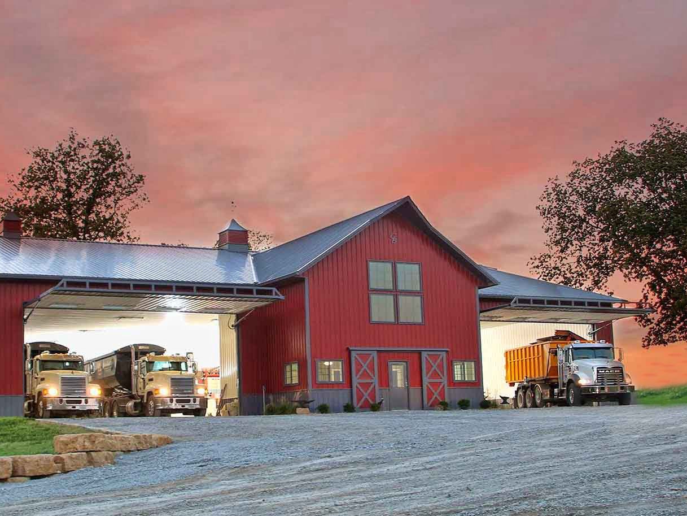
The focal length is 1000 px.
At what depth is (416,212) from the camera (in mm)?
41394

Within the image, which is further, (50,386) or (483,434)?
(50,386)

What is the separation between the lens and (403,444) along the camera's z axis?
20329 millimetres

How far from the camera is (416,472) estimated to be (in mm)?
15887

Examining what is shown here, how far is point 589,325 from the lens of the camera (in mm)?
48798

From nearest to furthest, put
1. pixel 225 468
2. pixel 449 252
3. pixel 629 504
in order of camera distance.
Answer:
pixel 629 504
pixel 225 468
pixel 449 252

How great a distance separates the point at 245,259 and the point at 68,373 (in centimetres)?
1250

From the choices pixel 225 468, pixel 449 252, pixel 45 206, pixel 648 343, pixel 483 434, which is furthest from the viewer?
pixel 45 206

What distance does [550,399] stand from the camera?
39.9 meters

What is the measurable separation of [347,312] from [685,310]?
20.9 meters

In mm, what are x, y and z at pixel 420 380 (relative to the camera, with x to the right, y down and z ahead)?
(3129, 4962, 40491)

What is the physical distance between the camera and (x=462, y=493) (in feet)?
44.2

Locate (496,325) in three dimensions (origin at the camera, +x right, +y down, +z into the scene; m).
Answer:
(7.49, 3.29, 49.13)

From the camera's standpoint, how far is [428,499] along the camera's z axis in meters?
13.2

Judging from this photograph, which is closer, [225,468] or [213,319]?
[225,468]

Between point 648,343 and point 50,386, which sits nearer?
point 50,386

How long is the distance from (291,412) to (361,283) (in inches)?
240

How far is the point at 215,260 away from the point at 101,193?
1014 inches

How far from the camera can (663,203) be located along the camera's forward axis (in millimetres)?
52003

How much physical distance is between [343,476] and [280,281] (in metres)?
23.8

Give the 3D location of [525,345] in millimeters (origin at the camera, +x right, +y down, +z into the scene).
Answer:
(8809, 4217, 48639)

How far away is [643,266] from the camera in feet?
173

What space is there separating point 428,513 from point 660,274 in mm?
42770
